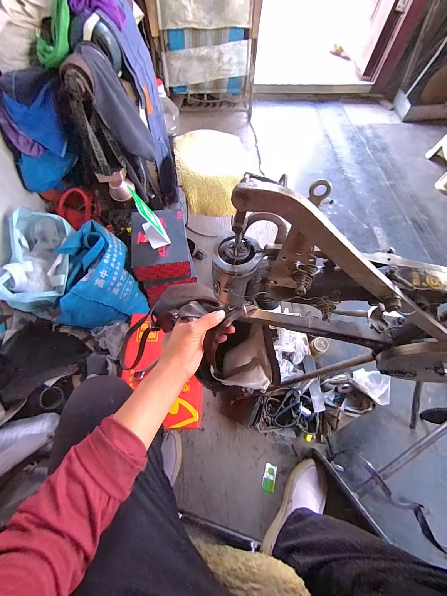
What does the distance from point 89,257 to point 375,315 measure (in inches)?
25.47

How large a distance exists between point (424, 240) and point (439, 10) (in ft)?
3.277

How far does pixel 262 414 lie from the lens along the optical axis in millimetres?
659

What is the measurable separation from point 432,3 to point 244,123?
2.879ft

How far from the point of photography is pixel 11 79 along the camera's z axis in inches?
20.39

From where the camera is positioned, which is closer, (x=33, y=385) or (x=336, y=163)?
(x=33, y=385)

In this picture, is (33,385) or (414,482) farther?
(414,482)

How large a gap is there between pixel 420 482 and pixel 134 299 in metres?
0.889

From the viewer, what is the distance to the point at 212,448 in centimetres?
65.7

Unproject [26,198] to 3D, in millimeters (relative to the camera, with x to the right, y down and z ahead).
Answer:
(-567, -286, 692)

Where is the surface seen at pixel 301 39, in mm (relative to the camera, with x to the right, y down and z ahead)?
(539, -1793, 1667)

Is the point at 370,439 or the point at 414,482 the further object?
the point at 370,439

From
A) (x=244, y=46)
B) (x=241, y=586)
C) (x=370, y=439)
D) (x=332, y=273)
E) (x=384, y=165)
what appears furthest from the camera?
(x=384, y=165)

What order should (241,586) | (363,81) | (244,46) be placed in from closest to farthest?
(241,586)
(244,46)
(363,81)

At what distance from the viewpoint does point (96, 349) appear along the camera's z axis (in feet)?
2.052

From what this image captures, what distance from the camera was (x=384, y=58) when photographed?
1.194 m

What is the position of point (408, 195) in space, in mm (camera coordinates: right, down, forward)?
(843, -468, 1096)

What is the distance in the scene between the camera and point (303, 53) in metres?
1.663

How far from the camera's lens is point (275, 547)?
0.512m

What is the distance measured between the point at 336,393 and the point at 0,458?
76.6cm

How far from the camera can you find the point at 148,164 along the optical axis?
0.752 metres

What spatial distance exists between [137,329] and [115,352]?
80mm

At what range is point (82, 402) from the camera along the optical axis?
0.391 meters
